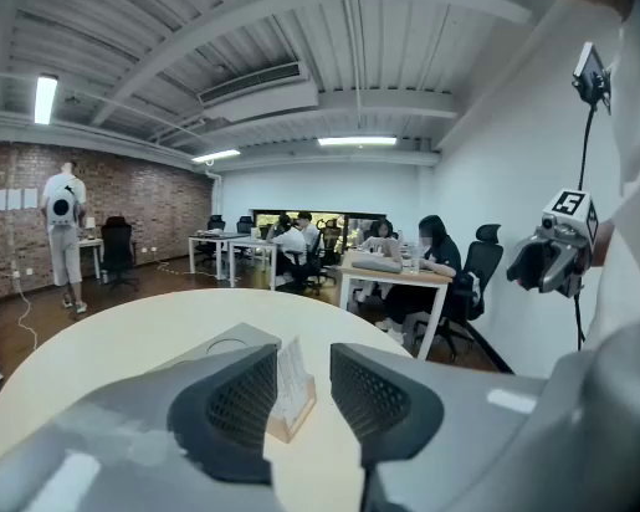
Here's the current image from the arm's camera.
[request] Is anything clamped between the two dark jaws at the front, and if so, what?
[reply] No, the jaws are open and don't appear to be gripping anything.
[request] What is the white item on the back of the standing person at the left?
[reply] It is a white backpack-like item with a dark round spot on it.
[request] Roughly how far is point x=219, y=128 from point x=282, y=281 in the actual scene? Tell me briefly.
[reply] The Euclidean distance from point x=219, y=128 to point x=282, y=281 measures 2.70 metres.
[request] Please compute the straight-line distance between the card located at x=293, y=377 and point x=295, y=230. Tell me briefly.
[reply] Point x=295, y=230 lies at a distance from the card located at x=293, y=377 of about 2.26 metres.
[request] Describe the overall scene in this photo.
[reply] This is an open office with a brick wall on the left, white walls elsewhere and a pale ceiling with exposed beams. Several people are sitting at desks in the background, while one person stands on the left facing away. In the foreground, a gripper with dark jaws reaches over a round, light-coloured table.
